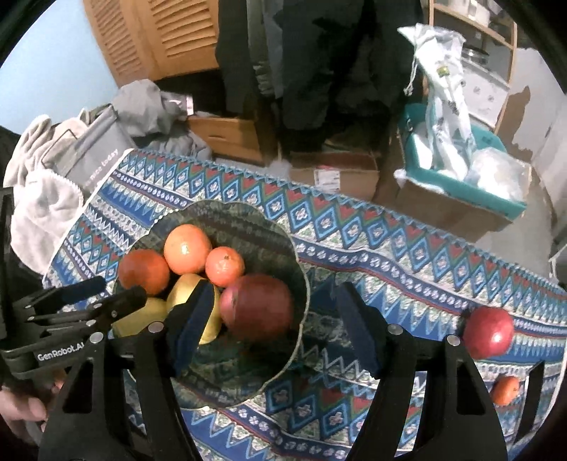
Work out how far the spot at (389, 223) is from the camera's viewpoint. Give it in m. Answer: 0.236
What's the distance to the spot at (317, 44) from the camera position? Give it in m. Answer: 0.289
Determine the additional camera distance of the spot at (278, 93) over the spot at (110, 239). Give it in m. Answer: 0.113
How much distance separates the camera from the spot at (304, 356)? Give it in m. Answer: 0.191
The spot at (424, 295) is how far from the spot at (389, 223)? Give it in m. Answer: 0.098
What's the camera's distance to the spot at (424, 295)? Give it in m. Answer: 0.202
